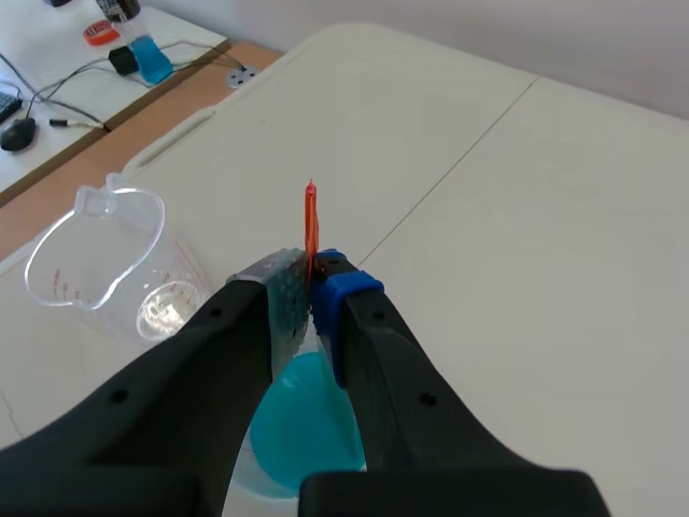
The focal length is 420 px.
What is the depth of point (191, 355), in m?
0.07
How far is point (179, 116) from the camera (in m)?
0.84
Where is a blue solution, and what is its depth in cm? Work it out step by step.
Pixel: (154, 64)
Edges: (139, 67), (160, 51)
Size in pixels = √((160 - 139)² + (67 - 51)²) = 26 px
Real size ≈ 5.8 cm
Distance from the camera = focal length × real size / size in pixels = 420 × 5.8 / 26 = 93.7 cm
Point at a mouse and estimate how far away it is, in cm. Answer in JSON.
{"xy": [17, 137], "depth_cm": 84.0}
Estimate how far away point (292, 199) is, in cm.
38.0
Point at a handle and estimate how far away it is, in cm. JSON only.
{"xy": [166, 142], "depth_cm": 46.6}
